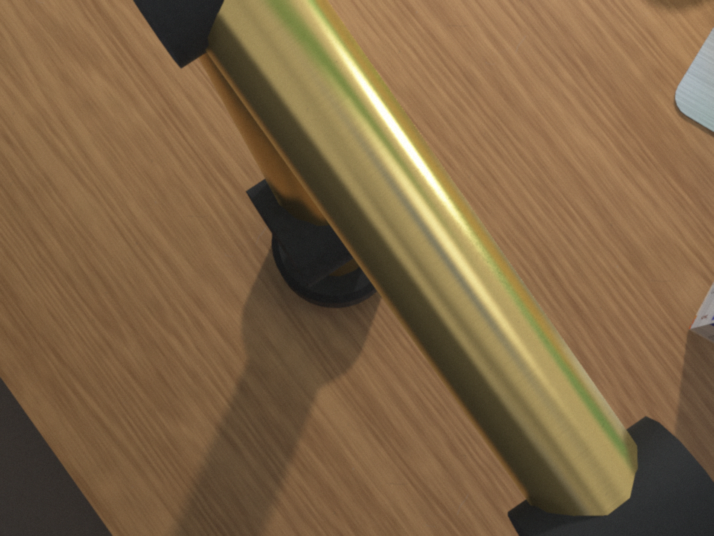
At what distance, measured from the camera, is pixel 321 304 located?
632mm

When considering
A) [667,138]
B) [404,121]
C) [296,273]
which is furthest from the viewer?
[667,138]

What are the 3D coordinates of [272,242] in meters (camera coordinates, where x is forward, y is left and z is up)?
(0.619, 0.047, 0.014)

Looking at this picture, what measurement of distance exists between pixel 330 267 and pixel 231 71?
172 mm

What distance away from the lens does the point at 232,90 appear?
0.391 meters

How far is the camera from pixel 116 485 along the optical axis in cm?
63.3

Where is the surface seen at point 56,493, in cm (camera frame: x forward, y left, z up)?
(58.4, 15.9, -11.9)

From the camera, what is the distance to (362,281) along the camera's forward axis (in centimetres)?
61.3

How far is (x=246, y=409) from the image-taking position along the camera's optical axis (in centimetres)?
63.8

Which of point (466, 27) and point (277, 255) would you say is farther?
point (466, 27)

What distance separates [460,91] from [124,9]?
8.25 inches

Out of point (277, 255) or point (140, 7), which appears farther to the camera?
point (277, 255)

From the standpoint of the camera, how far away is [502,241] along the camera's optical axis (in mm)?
651

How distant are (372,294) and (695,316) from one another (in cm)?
18.9

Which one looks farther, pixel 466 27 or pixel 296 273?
pixel 466 27

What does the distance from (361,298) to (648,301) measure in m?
0.170

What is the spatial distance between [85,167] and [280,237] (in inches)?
8.67

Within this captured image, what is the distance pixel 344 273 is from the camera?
61.0 centimetres

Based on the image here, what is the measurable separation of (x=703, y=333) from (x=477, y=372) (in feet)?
1.065

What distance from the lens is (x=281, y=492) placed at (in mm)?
632

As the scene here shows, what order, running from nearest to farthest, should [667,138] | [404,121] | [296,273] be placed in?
[404,121] < [296,273] < [667,138]

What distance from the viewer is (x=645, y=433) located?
369 mm

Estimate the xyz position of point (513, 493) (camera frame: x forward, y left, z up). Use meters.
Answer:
(0.632, -0.090, -0.129)
